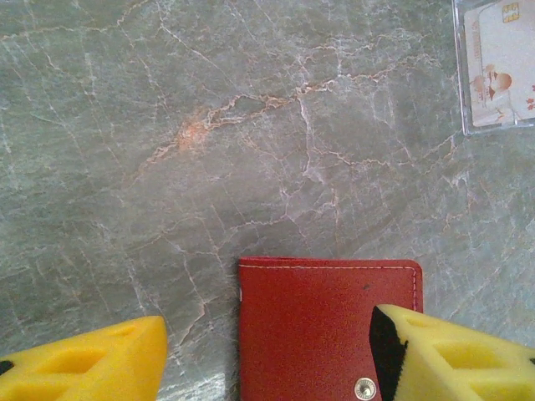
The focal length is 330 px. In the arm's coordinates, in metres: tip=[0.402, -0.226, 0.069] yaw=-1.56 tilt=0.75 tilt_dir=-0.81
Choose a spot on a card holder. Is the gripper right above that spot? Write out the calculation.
Card holder: pixel (318, 327)
Where the gripper would land: (197, 287)
Gap right in the image ≈ 0.042 m
Gap up in the image ≈ -0.016 m
Image right, in the arm's axes = (cos(yaw), sin(yaw)) = (cos(-1.56), sin(-1.56)) = (0.011, -1.000)
Image up, in the arm's axes = (-sin(yaw), cos(yaw)) = (1.000, 0.011)
Move = gap right × image right + gap up × image up = 0.042 × (0.011, -1.000) + (-0.016) × (1.000, 0.011) = (-0.016, -0.042) m
Target = tip + move = (0.402, -0.226) + (-0.016, -0.042) = (0.386, -0.268) m
Distance to move = √((-0.016)² + (-0.042)²) = 0.045 m
Lined up (within 0.02 m)? 0.045 ≥ 0.02, so no
